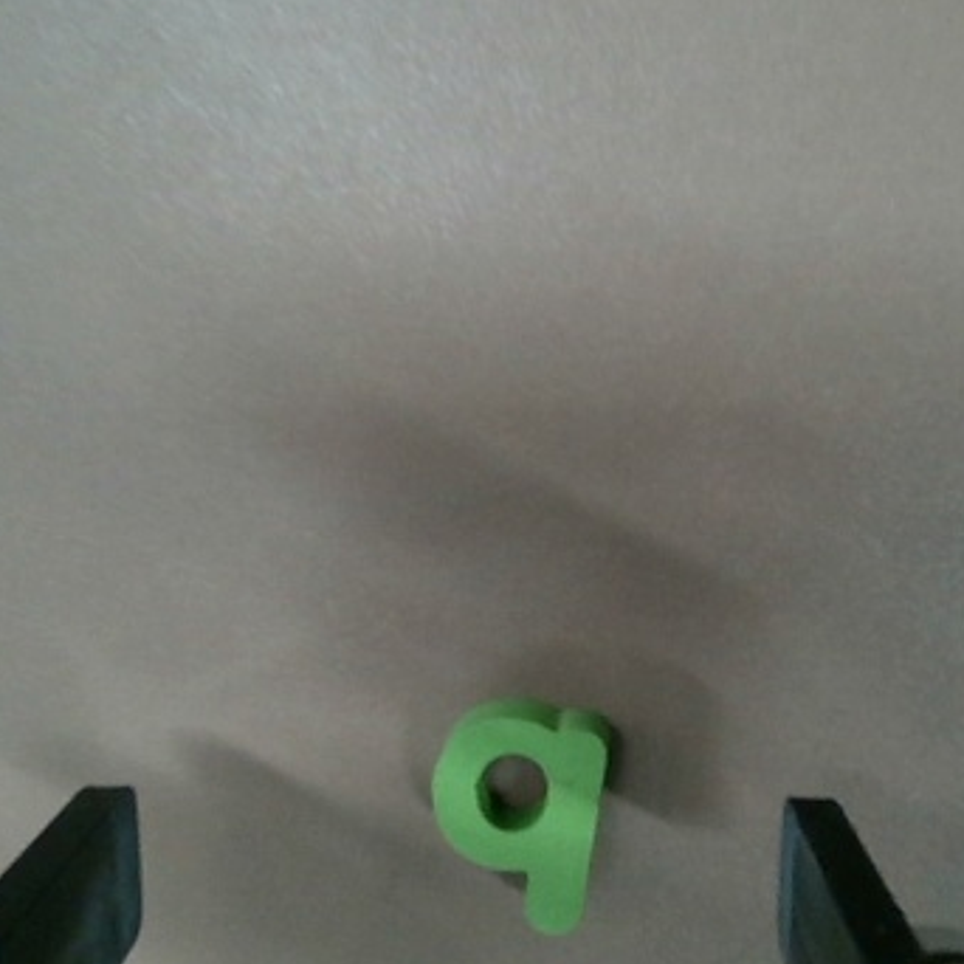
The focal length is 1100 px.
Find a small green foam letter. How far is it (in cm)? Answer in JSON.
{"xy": [542, 844], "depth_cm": 15.9}
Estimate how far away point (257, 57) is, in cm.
15.1
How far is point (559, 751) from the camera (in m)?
0.157
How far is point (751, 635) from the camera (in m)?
0.159
